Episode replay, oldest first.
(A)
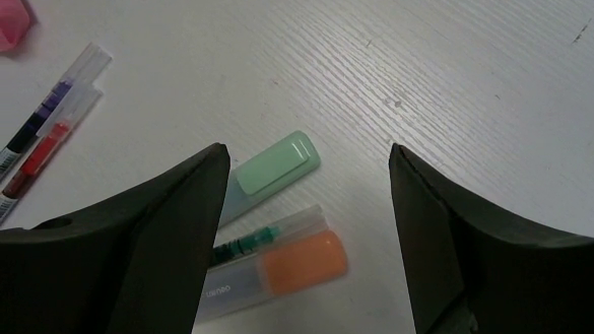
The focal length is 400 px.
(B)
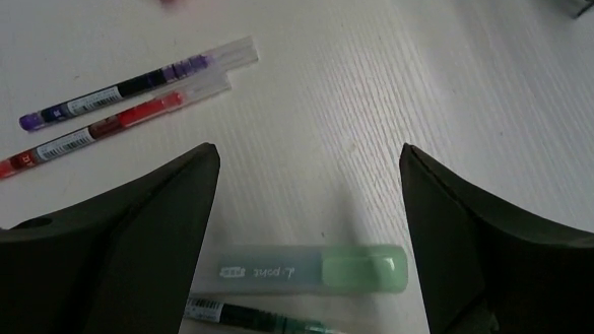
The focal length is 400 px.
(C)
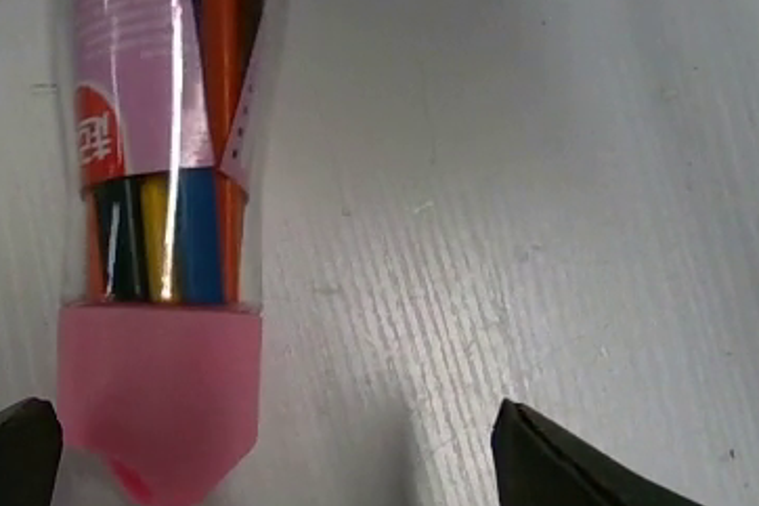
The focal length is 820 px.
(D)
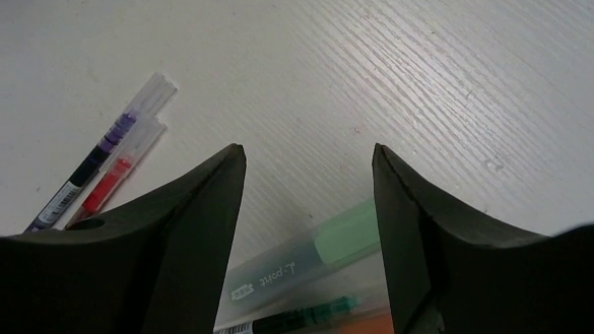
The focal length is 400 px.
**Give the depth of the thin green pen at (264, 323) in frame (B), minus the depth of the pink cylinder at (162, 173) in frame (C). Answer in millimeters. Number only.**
49

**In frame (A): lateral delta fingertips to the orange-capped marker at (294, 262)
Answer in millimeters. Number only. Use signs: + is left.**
10

